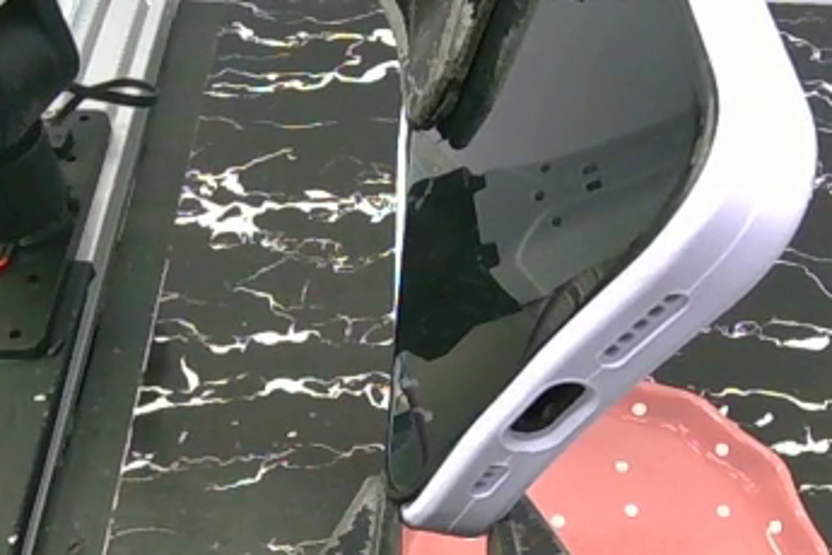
the phone lateral offset from the gripper axis ... 1.9 cm to the right
fingertip-to-pink dotted plate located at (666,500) lateral offset ... 10.1 cm to the right
